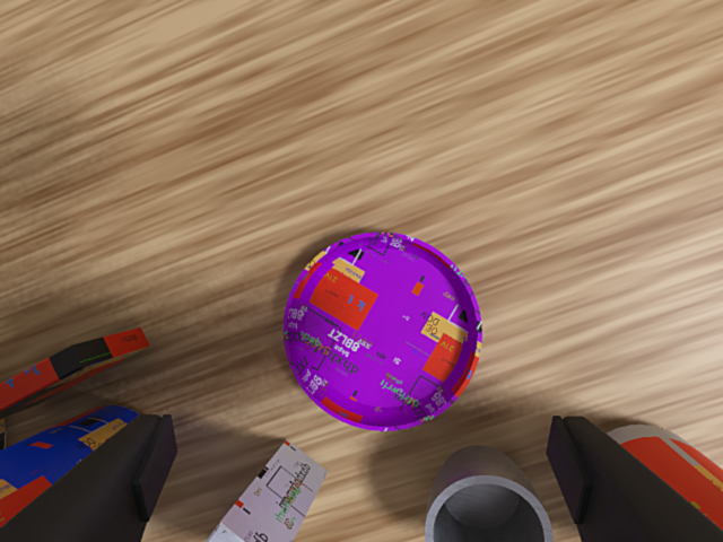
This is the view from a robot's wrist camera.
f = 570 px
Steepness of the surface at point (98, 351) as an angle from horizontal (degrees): 90
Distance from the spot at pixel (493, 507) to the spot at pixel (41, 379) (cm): 19.1
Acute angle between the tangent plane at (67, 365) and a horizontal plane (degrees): 1
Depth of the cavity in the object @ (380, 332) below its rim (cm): 1.2
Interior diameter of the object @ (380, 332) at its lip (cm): 8.0
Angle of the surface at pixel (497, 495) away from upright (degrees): 90
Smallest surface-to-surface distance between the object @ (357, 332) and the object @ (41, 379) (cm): 7.0
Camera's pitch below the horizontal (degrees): 82
